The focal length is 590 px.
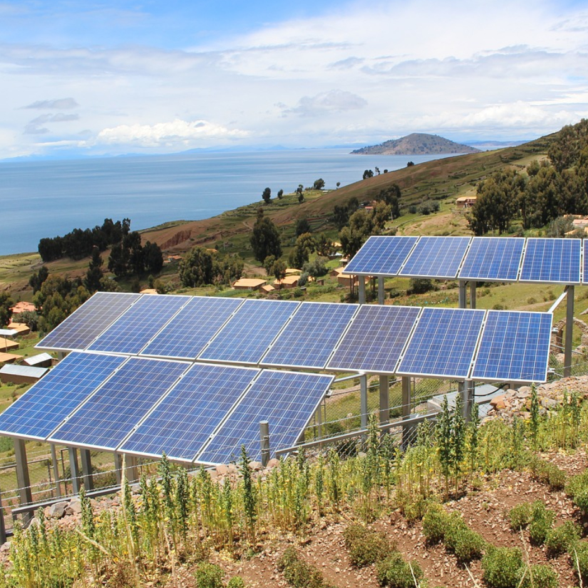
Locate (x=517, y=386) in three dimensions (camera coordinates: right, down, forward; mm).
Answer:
(6244, 2591, 16488)

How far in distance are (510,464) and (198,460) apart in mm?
6031

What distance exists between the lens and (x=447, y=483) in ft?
31.4

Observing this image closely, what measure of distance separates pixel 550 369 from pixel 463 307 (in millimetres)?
4302

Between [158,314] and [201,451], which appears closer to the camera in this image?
[201,451]

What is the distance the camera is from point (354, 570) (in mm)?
8086

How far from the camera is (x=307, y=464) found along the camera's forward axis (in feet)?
33.0

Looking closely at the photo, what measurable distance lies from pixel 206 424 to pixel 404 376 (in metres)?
5.52

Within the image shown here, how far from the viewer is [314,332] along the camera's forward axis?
16.9 m

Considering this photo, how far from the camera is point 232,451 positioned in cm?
1236

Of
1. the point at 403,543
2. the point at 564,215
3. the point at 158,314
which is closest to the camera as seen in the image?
the point at 403,543

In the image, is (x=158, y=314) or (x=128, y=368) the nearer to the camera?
(x=128, y=368)

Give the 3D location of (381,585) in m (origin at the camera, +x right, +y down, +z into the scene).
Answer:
(1.14, 3.81, 7.70)

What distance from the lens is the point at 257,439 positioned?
1257 centimetres

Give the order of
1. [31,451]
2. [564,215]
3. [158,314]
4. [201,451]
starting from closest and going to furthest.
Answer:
1. [201,451]
2. [158,314]
3. [31,451]
4. [564,215]

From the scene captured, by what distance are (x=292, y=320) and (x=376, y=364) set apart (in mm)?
3523

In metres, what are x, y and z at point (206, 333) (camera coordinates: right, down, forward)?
(-2.65, 1.20, 17.90)

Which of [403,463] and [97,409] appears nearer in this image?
[403,463]

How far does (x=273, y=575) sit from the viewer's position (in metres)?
8.17

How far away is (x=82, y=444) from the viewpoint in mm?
13334

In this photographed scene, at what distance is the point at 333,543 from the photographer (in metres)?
8.71

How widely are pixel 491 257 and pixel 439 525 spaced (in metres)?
13.9

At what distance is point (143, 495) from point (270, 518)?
2.04 metres
